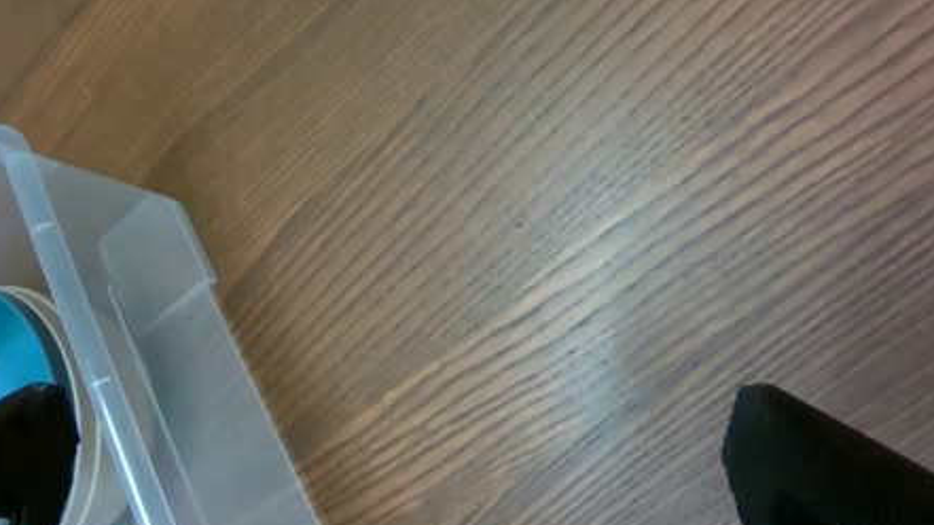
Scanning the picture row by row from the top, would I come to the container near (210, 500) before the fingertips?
No.
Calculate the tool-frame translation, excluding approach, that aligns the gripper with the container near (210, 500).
Left 10.9 cm, down 27.9 cm.
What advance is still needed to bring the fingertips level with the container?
22.0 cm.
